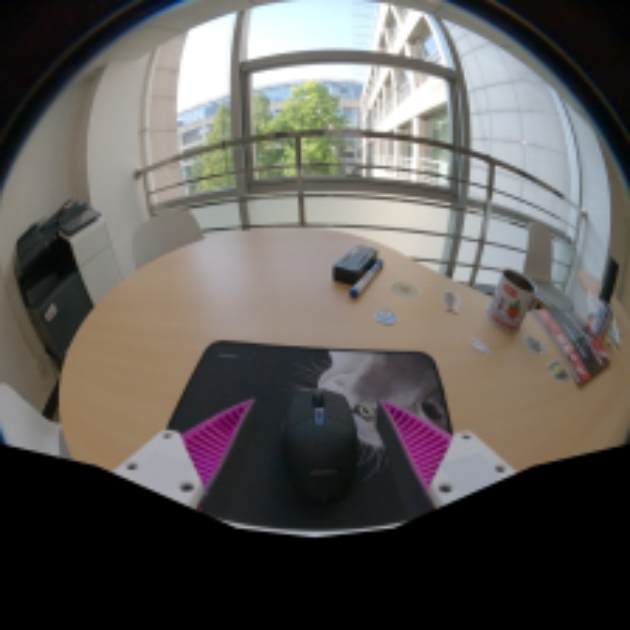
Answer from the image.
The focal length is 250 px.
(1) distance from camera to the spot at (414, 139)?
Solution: around 44.9 inches
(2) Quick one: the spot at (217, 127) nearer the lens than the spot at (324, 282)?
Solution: no
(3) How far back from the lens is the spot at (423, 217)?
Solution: around 58.6 inches
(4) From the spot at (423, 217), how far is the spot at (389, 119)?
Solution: around 28.6 inches
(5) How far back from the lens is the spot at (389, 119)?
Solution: around 44.4 inches
